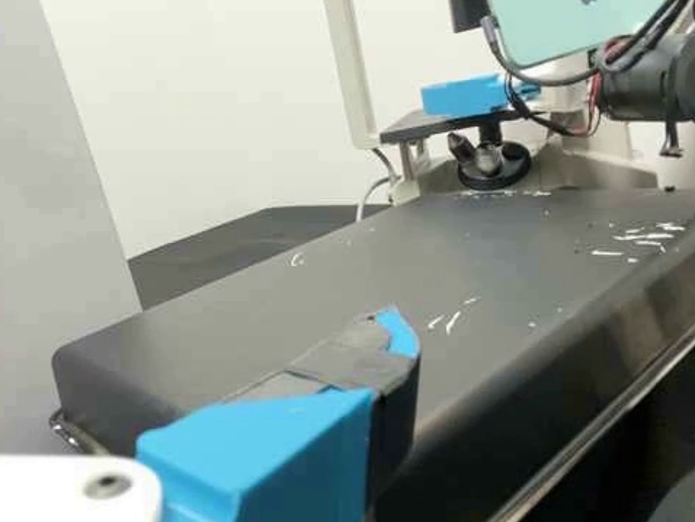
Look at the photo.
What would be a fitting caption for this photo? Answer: A blue gripper finger reaches over a dark, scuffed work surface.
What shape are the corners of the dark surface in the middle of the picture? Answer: The corners are rounded.
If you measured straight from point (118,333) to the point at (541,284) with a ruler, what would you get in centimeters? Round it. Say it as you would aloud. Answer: twenty-three centimetres
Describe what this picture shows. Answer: A blue gripper finger wrapped in dark tape is held over a dark surface with white marks or scraps on it, with cables, a dark round-based stand and other equipment in front of a pale wall behind.
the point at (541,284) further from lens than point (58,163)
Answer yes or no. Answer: no
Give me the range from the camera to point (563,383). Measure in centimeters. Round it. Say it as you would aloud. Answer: twenty-five centimetres
